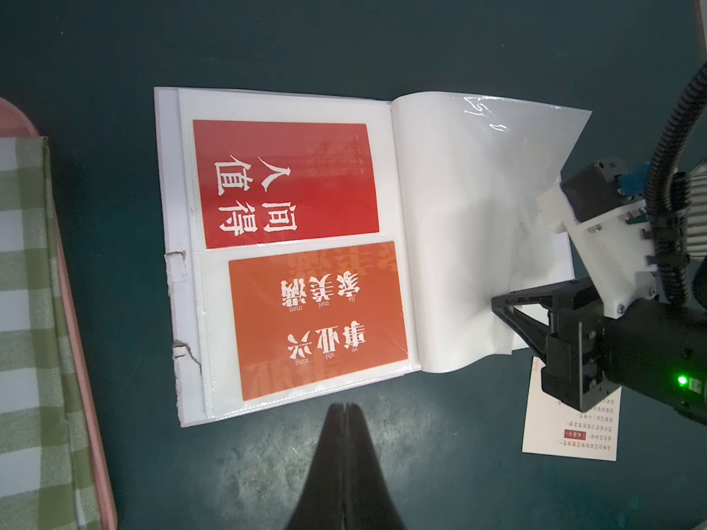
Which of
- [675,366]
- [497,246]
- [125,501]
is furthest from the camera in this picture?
[497,246]

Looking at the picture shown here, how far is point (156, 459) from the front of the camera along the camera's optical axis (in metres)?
0.210

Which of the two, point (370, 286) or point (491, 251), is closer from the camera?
point (370, 286)

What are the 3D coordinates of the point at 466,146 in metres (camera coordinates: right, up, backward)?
(0.110, 0.109, -0.291)

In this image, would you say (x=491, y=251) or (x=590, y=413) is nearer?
(x=491, y=251)

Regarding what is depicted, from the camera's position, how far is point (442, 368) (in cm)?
27.4

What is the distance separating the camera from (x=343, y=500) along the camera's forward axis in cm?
6.3

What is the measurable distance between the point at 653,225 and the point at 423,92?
0.685ft

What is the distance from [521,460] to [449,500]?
0.300 ft

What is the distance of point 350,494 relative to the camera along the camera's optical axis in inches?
2.49

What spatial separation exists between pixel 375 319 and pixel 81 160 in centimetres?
24.5

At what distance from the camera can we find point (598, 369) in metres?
0.209

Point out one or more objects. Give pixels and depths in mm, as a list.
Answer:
- photo album (443, 207): 279 mm
- pink tray (75, 322): 188 mm

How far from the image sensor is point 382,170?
0.875 ft

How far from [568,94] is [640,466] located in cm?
43.8

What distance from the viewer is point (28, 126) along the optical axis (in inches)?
7.19

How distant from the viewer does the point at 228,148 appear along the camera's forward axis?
225 millimetres

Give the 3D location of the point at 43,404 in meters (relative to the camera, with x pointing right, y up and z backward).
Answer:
(-0.193, -0.082, -0.180)
